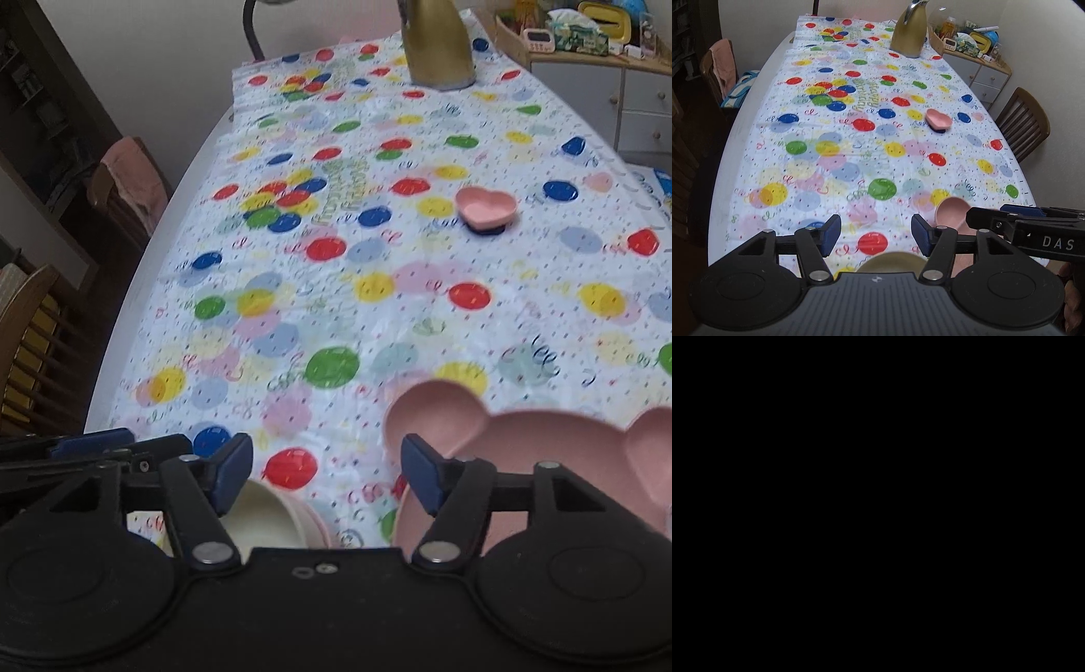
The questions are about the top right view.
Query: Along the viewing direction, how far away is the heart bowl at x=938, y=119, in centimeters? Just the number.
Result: 48.5
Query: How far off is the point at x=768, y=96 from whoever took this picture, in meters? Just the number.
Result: 0.434
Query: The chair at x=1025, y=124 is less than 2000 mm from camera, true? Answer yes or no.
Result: yes
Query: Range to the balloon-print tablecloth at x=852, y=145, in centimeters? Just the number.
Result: 39.0
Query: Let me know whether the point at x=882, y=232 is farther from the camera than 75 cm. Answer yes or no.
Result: no
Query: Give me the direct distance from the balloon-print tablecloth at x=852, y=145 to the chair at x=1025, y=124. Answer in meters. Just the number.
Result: 1.119
